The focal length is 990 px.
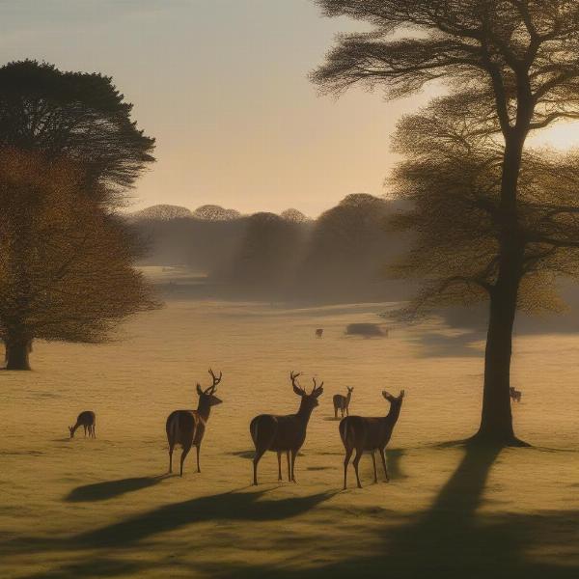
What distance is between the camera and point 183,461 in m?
21.4

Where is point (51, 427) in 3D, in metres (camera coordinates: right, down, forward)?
(-7.15, 4.16, 29.62)

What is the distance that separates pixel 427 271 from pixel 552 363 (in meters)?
33.9

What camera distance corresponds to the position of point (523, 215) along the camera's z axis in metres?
26.4

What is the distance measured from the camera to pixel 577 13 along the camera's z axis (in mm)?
24172

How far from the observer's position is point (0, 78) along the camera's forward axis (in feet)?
171

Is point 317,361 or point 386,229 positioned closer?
point 386,229

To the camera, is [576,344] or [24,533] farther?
[576,344]

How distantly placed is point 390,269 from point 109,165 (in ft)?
95.8

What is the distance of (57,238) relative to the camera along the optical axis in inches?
1592

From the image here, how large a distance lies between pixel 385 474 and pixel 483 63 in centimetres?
1220

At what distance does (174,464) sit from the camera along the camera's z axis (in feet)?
71.0

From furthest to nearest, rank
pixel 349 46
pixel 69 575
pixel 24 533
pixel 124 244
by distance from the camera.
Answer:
pixel 124 244
pixel 349 46
pixel 24 533
pixel 69 575

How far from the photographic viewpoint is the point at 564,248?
2731 centimetres

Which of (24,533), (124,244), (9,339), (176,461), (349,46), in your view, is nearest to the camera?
(24,533)

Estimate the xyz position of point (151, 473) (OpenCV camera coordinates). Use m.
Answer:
(-2.87, 3.81, 20.44)

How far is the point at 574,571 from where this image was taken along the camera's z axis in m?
12.6

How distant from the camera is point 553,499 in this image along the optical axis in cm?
1877

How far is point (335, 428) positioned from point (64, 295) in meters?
13.8

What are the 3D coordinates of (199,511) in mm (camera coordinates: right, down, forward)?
(-1500, 3697, 16375)

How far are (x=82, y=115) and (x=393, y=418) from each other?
3801cm

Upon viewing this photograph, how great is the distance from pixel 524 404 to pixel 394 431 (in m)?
11.4
